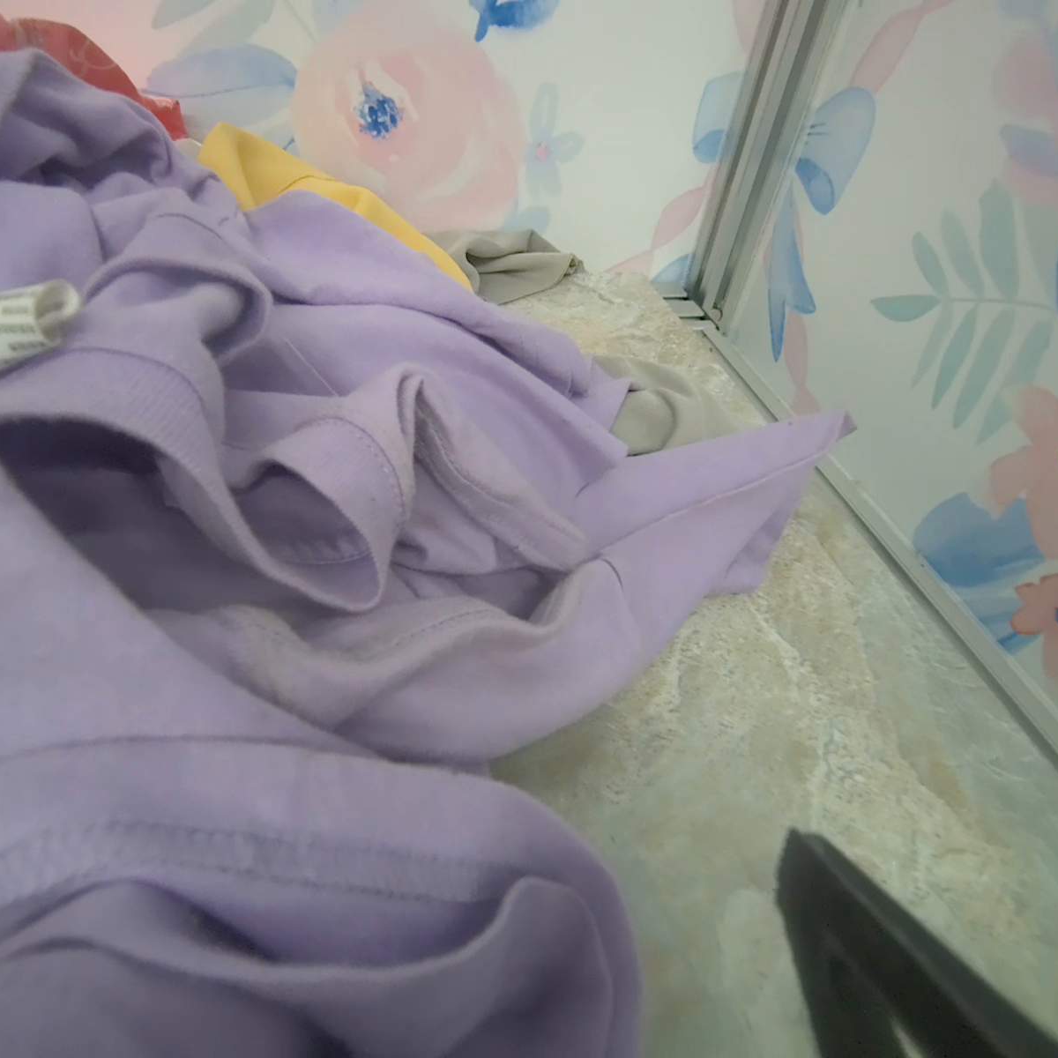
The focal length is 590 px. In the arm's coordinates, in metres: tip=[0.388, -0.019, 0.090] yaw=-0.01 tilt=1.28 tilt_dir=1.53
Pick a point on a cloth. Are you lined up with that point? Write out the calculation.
Cloth: pixel (514, 266)
Going straight down, the gripper lands at: (471, 983)
Gap right in the image ≈ 0.018 m
Gap up in the image ≈ 0.376 m
Image right, in the arm's axes = (cos(yaw), sin(yaw)) = (cos(-0.01), sin(-0.01)) = (1.000, -0.010)
Image up, in the arm's axes = (-sin(yaw), cos(yaw)) = (0.010, 1.000)
Move = gap right * image right + gap up * image up = 0.018 * (1.000, -0.010) + 0.376 * (0.010, 1.000) = (0.022, 0.376) m
New position = tip + move = (0.388, -0.019) + (0.022, 0.376) = (0.410, 0.357) m
Distance to move = sqrt(0.022^2 + 0.376^2) = 0.377 m
Lined up (within 0.02 m)? 0.377 >= 0.02, so no
